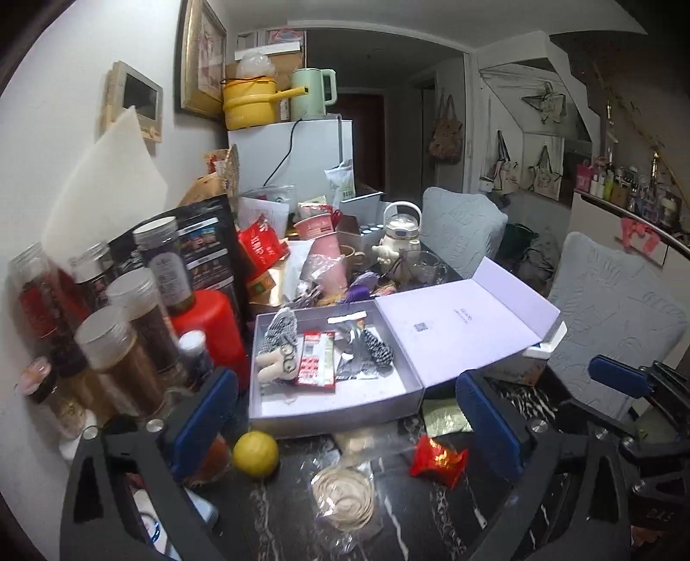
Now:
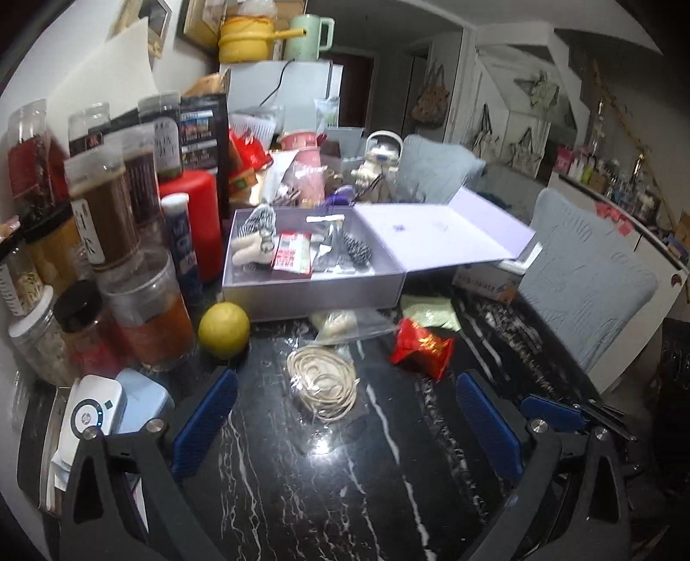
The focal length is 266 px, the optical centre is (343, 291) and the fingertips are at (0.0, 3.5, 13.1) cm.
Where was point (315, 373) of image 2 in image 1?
[337, 494]
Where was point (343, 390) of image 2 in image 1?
[362, 507]
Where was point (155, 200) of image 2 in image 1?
[173, 347]
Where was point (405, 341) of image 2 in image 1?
[421, 459]
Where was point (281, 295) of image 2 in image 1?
[306, 420]
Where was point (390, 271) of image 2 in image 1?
[411, 385]
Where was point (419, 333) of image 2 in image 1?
[435, 451]
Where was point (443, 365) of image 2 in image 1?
[457, 474]
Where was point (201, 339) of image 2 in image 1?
[236, 464]
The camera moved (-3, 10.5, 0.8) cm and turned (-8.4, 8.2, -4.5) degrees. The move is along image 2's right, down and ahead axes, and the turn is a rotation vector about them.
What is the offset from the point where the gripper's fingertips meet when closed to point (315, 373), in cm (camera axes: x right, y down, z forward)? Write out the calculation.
Same point in image 1: (337, 494)
Lens distortion: too large to triangulate
Depth by eye ≈ 24.5 cm
Right of the camera ≈ -2.7 cm
Down from the camera ≈ 7.8 cm
From the fingertips = (right, down, depth) - fingertips = (-2.7, 7.8, 24.5) - (0.0, 3.5, 13.1) = (-2.7, 4.3, 11.4) cm
Between the fingers? no
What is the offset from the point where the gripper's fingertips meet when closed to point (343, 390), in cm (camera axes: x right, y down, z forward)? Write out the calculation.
Same point in image 1: (362, 507)
Lens distortion: too large to triangulate
Depth by eye ≈ 23.8 cm
Right of the camera ≈ 0.0 cm
Down from the camera ≈ 9.3 cm
From the fingertips = (right, down, depth) - fingertips = (0.0, 9.3, 23.8) - (0.0, 3.5, 13.1) = (0.0, 5.8, 10.7) cm
Between the fingers? no
